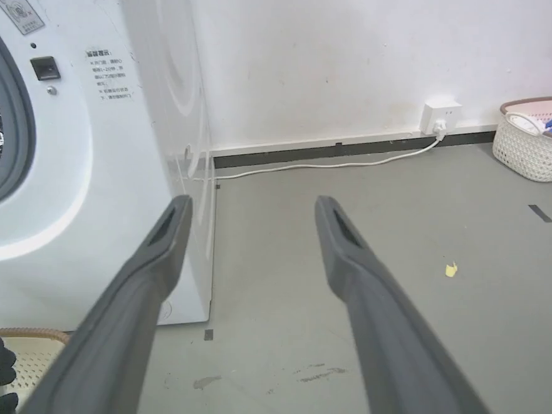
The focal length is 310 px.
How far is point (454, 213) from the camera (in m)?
0.749
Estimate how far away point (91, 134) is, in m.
0.322
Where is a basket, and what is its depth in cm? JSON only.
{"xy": [550, 157], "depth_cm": 74.7}
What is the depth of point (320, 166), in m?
0.950
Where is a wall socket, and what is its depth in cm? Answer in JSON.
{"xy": [441, 109], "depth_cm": 87.5}
